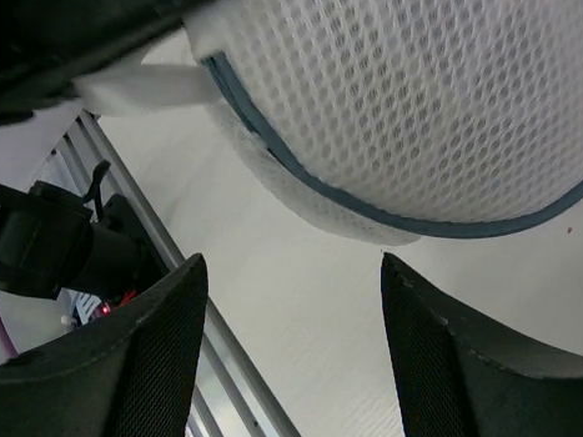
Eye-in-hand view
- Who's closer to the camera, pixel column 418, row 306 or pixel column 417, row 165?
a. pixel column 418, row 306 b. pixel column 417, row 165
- a.
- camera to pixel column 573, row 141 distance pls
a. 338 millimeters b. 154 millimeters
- b.
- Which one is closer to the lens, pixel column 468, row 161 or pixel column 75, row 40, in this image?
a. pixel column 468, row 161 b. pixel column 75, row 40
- b.
